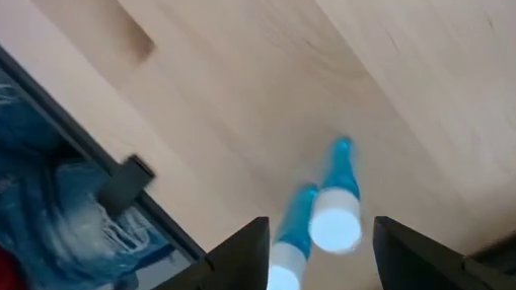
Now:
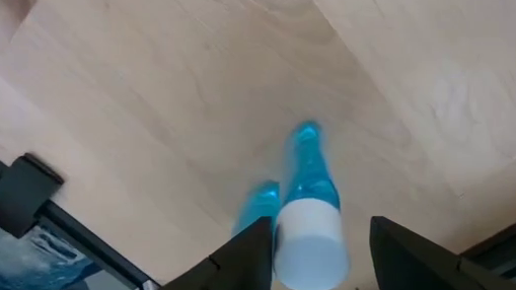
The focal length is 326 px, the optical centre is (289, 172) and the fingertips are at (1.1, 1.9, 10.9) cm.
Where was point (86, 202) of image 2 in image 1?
[171, 193]
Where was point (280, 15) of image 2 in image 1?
[326, 59]
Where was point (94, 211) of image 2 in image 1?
[175, 201]
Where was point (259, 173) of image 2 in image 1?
[302, 176]
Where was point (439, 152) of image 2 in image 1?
[450, 166]
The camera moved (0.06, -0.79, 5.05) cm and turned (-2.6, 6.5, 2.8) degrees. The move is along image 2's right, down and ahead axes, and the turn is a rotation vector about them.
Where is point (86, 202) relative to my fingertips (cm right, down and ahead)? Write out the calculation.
Same point in image 1: (171, 193)
Lens distortion: small
With the camera's turn undone = (171, 193) rotated by (2.6, -6.5, -2.8) degrees = (128, 186)
Disparity in x = 128 - 86 = 42 px
Pixels from centre = 128 - 289 = -161 px
Depth = (focal length × move right - pixels from centre × move ahead) / disparity = (326 × 0.06 - (-161) × 5.05) / 42 = (19.56 - (-813.05)) / 42 = 832.61 / 42 = 19.8 cm
Right of the camera ≈ -12.5 cm
Down from the camera ≈ 1.9 cm
Offset = (right, down, depth) - fingertips = (-12.5, 1.9, 19.8) - (1.1, 1.9, 10.9) = (-13.6, 0.0, 8.9) cm
Between the fingers? no
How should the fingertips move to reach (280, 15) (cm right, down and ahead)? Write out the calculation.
Same point in image 1: (326, 59)
Lens distortion: small
With the camera's turn undone = (326, 59) rotated by (2.6, -6.5, -2.8) degrees = (283, 42)
Disparity in y = 42 - 15 = 27 px
Pixels from centre = 42 - 172 = -130 px
Depth = (focal length × move down - pixels from centre × move ahead) / disparity = (326 × (-0.79) - (-130) × 5.05) / 27 = (-257.54 - (-656.5)) / 27 = 398.96 / 27 = 14.8 cm
Right of the camera = (x - centre x) × depth / focal length = (280 - 289) × 14.8 / 326 = -0.4 cm
Down from the camera = (y - centre y) × depth / focal length = (15 - 172) × 14.8 / 326 = -7.1 cm
Offset = (right, down, depth) - fingertips = (-0.4, -7.1, 14.8) - (1.1, 1.9, 10.9) = (-1.5, -9.0, 3.9) cm
Between the fingers? no
